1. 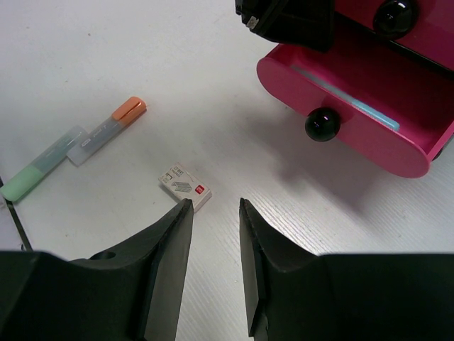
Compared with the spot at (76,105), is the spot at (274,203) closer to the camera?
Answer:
yep
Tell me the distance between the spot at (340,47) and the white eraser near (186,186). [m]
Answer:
I get 0.22 m.
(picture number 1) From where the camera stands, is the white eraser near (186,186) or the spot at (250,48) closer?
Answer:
It's the white eraser near (186,186).
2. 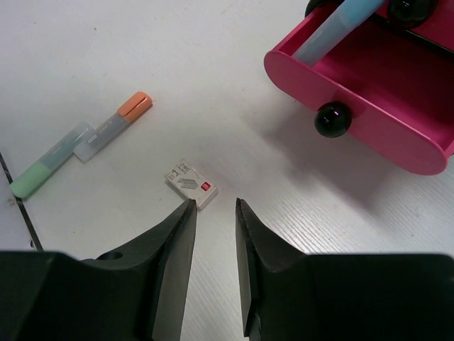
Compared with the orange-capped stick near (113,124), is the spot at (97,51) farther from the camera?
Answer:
yep
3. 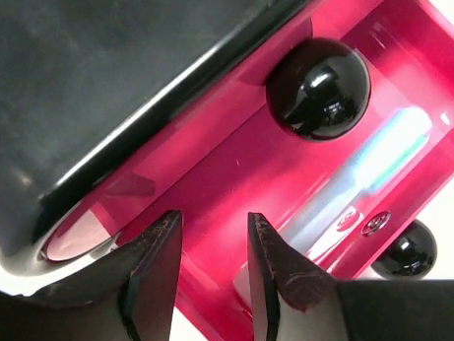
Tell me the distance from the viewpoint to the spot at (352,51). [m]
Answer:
Maybe 0.11 m.
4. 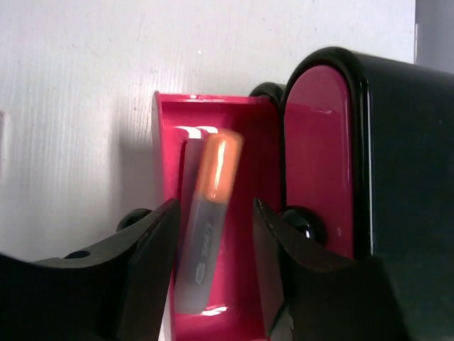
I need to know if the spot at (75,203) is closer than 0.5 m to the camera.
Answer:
yep
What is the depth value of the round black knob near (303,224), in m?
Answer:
Somewhere near 0.14 m.
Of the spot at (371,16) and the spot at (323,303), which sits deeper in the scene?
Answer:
That would be the spot at (371,16).
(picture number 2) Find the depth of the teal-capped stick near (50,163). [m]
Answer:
Around 0.34 m.
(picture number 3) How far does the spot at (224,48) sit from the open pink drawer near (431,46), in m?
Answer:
The distance is about 0.14 m.
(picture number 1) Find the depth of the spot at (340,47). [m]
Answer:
It's about 0.28 m away.
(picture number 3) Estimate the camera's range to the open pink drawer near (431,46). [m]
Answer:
The depth is 0.18 m.
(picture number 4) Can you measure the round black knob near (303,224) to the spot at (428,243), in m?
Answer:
Somewhere around 0.06 m.
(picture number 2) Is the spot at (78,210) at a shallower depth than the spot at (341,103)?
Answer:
nope
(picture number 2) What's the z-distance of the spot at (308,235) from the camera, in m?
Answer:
Depth: 0.28 m.
